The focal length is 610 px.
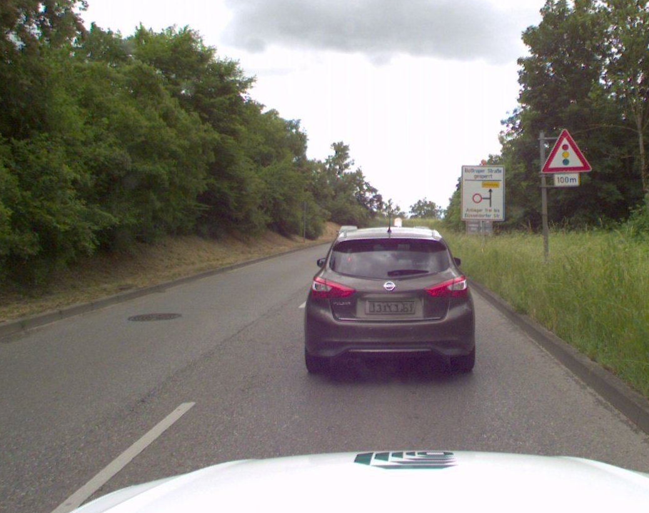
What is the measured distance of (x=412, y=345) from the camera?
582cm

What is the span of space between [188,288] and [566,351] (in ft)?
34.2

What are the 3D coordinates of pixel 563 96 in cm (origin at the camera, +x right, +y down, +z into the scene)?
(1367, -895, 3251)

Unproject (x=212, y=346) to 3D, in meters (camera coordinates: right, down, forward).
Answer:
(-1.34, 1.10, 7.89)

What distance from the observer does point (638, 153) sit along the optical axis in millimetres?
27452

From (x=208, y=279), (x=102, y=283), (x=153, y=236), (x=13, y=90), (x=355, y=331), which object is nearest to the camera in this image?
(x=355, y=331)

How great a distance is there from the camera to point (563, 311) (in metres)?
7.59

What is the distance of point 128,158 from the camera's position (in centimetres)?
1464

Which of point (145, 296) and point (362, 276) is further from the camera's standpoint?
point (145, 296)

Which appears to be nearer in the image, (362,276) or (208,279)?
(362,276)

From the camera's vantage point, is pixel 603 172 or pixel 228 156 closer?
pixel 228 156

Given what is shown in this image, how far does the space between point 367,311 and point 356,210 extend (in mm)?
66298

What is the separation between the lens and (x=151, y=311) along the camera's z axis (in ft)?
37.2

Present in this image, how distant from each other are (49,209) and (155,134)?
4660mm

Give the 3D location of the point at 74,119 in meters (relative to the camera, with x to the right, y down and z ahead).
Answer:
(-5.29, -2.93, 13.71)

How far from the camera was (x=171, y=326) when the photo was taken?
31.6ft

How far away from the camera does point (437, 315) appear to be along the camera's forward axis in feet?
19.3

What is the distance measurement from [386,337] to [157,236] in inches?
658

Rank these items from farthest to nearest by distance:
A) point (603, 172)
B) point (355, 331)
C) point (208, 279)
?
1. point (603, 172)
2. point (208, 279)
3. point (355, 331)

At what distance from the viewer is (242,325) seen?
971 centimetres

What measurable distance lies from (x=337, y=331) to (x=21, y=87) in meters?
8.83

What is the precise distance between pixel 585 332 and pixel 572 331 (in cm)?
23

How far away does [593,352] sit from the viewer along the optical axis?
20.0 feet
